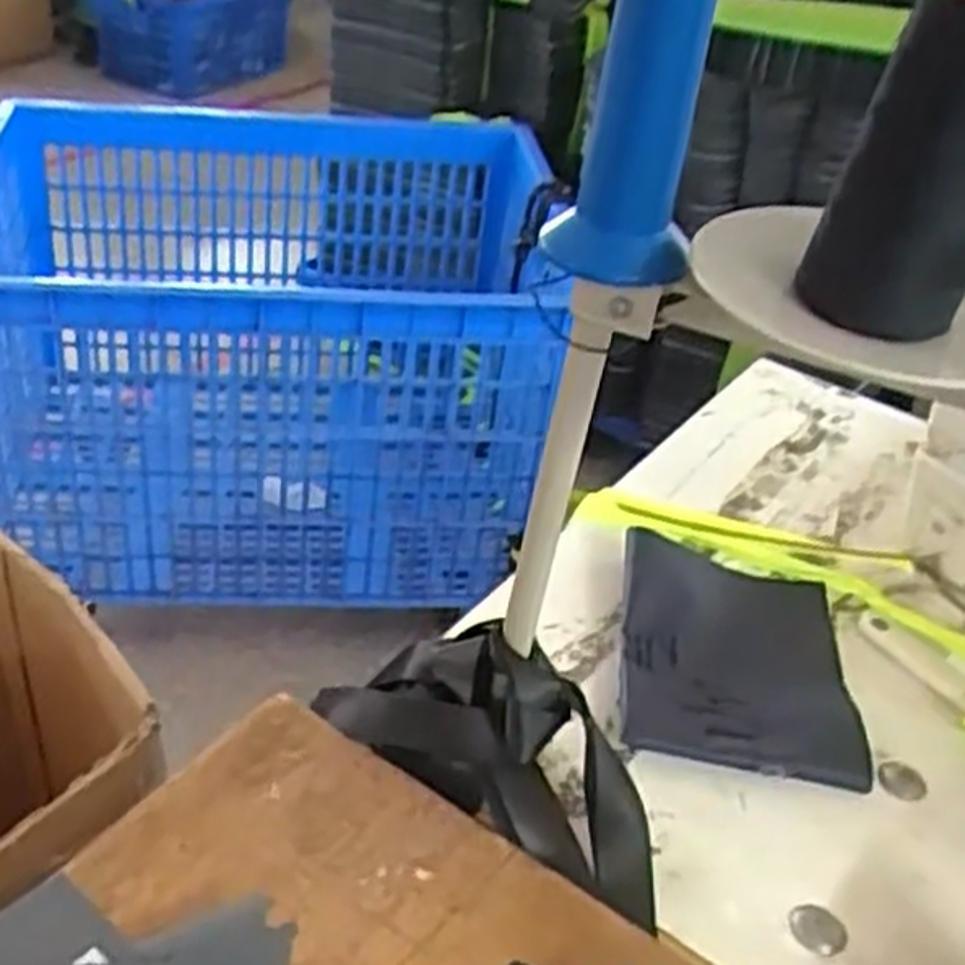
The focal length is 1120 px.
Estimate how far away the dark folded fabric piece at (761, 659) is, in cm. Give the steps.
Edges: (629, 530), (870, 790)
Physical size ≈ 20.3 cm
Size in pixels = √((870 − 629)² + (790 − 530)²) = 355 px
Distance from the camera = focal length × physical size / size in pixels = 1120 × 20.3 / 355 = 64.0 cm
